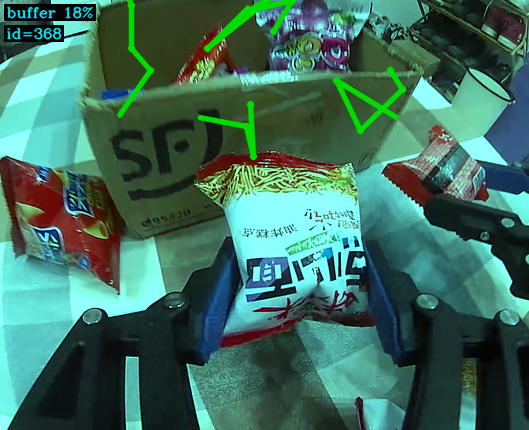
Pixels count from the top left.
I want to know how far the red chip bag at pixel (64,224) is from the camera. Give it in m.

Approx. 0.131 metres.

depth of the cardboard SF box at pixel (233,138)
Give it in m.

Approx. 0.118 metres.

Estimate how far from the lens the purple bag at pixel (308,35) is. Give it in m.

Approx. 0.156 metres.

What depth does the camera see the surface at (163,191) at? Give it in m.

Approx. 0.135 metres.

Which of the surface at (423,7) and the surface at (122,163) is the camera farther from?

The surface at (423,7).

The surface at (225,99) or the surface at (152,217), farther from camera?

The surface at (152,217).

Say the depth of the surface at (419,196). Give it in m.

Approx. 0.136 metres.

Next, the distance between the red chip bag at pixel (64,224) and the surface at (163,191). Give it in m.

Approx. 0.064 metres.

